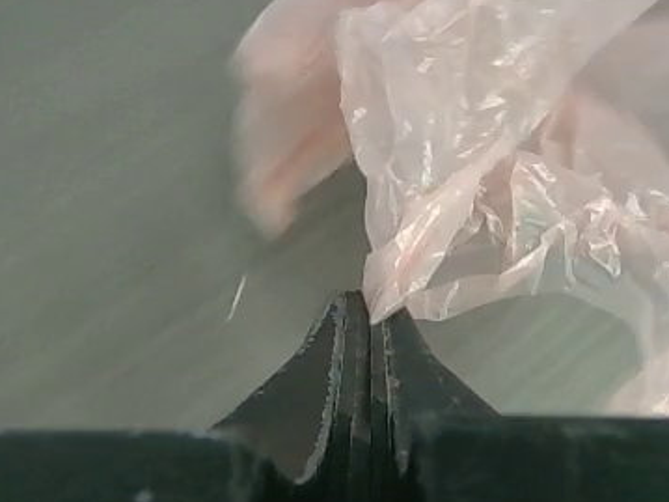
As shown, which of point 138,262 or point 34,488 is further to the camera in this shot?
point 138,262

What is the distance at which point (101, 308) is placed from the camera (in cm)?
44.7

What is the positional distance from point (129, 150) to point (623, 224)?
1.116 feet

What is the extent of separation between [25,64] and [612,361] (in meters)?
0.425

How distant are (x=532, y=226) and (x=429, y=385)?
0.140 meters

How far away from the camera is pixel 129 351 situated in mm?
438

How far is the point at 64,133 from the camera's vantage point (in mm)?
483

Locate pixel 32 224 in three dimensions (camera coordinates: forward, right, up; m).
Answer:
(0.464, -0.186, 0.017)

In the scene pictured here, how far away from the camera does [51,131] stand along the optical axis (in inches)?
19.04

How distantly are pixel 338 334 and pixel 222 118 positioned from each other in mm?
387

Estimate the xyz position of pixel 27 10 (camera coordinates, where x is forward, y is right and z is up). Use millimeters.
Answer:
(514, -213, 168)

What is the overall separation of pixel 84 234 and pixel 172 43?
0.144 metres

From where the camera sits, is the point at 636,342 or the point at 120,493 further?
the point at 636,342

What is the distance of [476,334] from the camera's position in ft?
1.426

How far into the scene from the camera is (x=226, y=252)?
1.492ft

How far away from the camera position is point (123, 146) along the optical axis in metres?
0.479

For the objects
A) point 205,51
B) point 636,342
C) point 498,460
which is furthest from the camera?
point 205,51

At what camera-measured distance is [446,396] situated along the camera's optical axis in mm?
91

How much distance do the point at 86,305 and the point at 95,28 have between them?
0.195m

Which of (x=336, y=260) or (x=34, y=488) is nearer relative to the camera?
(x=34, y=488)

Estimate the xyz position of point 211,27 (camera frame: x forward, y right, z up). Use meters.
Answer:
(0.505, -0.084, 0.155)

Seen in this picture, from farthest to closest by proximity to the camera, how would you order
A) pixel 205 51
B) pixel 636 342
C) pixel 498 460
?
pixel 205 51, pixel 636 342, pixel 498 460

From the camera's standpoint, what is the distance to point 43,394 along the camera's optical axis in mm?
432
